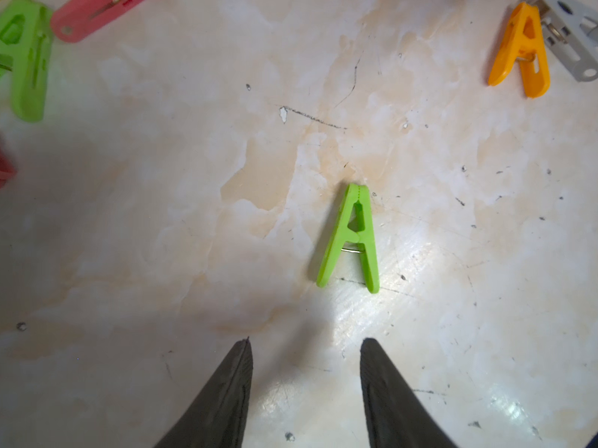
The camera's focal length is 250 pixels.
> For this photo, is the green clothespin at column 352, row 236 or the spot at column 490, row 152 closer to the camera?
The green clothespin at column 352, row 236.
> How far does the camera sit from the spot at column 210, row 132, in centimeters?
11.9cm.
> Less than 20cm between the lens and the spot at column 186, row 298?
Yes.
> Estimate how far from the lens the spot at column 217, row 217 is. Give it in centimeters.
11.9cm.
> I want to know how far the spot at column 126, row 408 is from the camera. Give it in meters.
0.111m.
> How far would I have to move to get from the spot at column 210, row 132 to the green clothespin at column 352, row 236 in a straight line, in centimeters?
8.2cm.
